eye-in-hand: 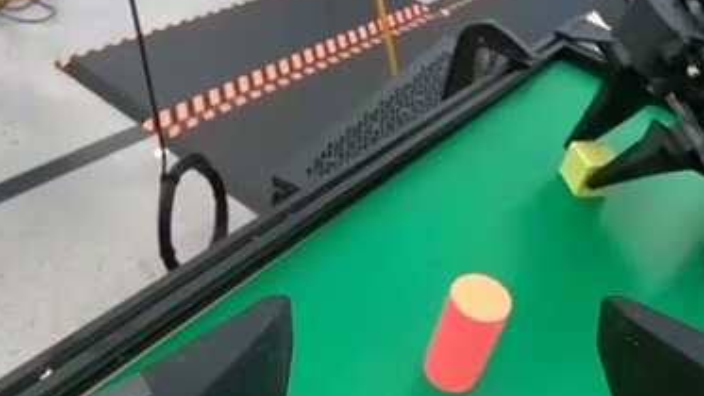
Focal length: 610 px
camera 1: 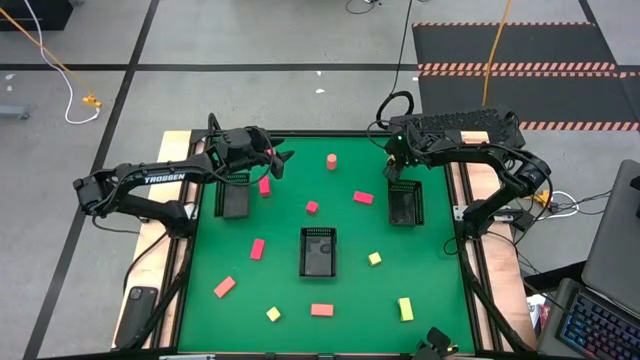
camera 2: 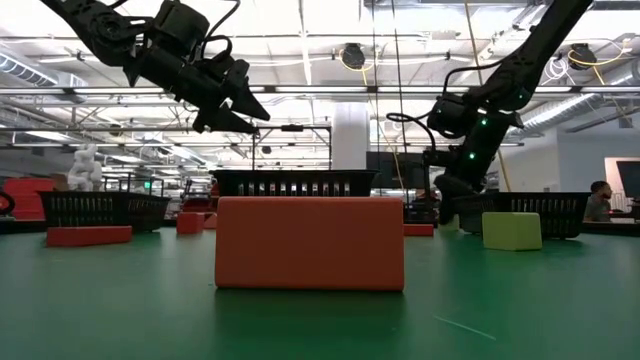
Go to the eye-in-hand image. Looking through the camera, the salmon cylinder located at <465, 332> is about 29 cm away.
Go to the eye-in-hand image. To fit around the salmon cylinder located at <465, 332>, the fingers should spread 3 cm.
